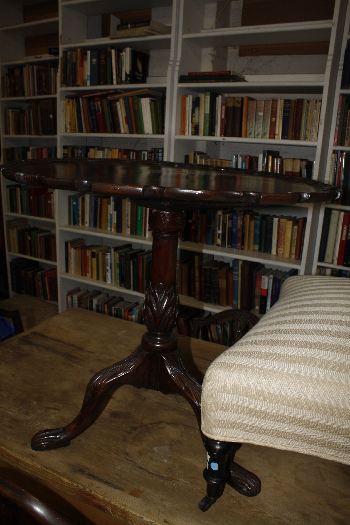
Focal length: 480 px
To fit around the yellow book located at [288, 238], the fingers should spread 0.03 m.
The image puts the red book located at [99, 114] at a depth of 2.49 m.
The length of the green book located at [207, 113] is about 0.20 m.
The real width of the red book located at [99, 114] is roughly 0.04 m.
The span of the red book located at [99, 114] along its longest direction is 0.20 m.
